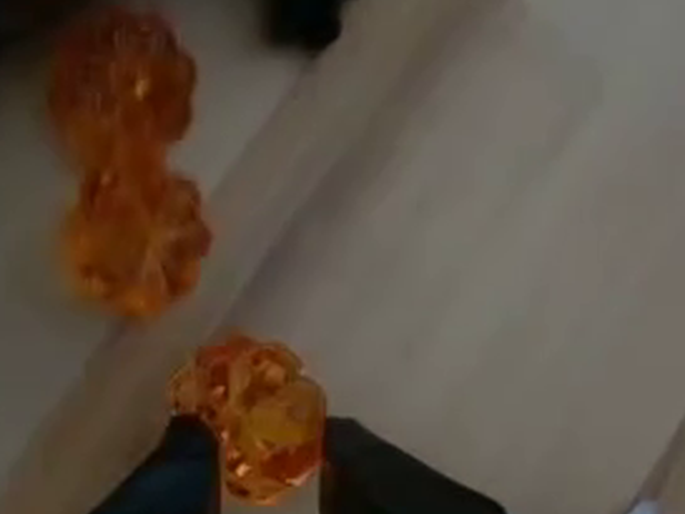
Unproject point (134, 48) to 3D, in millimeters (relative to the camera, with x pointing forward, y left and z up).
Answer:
(121, 31, 31)

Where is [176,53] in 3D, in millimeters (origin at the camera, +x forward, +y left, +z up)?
(124, 26, 31)

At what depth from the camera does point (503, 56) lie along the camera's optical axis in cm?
15.1

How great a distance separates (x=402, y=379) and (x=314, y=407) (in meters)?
0.034

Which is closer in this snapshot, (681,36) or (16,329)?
(16,329)

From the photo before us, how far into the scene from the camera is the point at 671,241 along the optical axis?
158 mm

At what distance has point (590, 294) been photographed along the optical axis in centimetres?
15.2

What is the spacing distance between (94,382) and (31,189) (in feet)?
0.104

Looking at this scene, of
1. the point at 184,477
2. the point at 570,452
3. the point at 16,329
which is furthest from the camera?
the point at 570,452

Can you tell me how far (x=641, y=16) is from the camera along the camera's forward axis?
0.529 ft

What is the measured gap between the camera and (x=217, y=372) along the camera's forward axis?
4.31 inches

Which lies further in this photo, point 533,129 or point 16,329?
point 533,129

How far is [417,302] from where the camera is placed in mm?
141

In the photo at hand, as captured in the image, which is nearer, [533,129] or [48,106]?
[48,106]

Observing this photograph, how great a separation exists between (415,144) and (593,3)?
0.044 meters

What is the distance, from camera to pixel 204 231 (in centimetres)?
12.2

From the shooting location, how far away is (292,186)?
0.136 metres

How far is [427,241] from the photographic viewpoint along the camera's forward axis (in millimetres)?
143

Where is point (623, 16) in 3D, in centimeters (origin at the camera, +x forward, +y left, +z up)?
(16.0, -5.0, 4.3)

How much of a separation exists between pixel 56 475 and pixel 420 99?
0.087m

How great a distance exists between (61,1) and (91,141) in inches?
0.90

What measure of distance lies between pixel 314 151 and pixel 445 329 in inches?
1.47

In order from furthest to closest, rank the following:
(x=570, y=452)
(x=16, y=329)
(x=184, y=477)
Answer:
(x=570, y=452)
(x=16, y=329)
(x=184, y=477)
